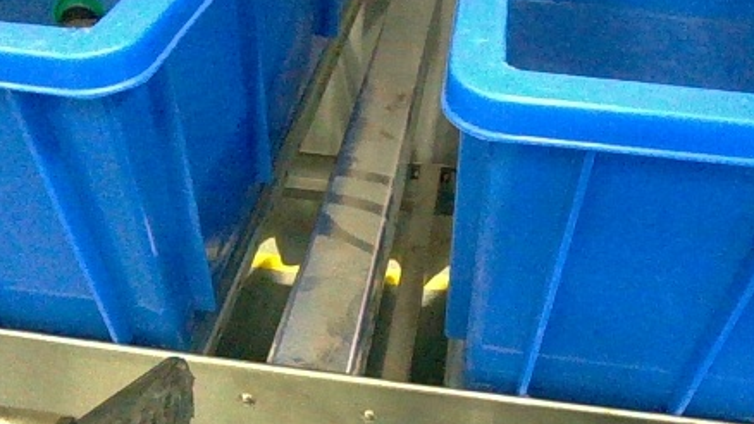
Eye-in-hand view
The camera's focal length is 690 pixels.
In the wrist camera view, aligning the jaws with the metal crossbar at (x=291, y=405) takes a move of 0.058 m left and 0.132 m down.
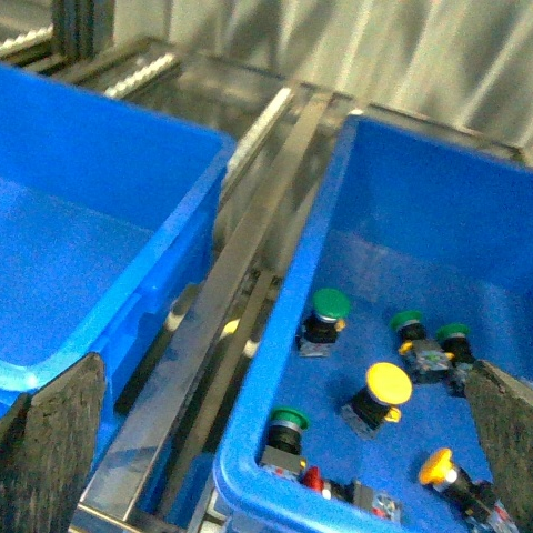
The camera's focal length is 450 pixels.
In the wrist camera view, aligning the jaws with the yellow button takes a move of 0.118 m right and 0.208 m down.
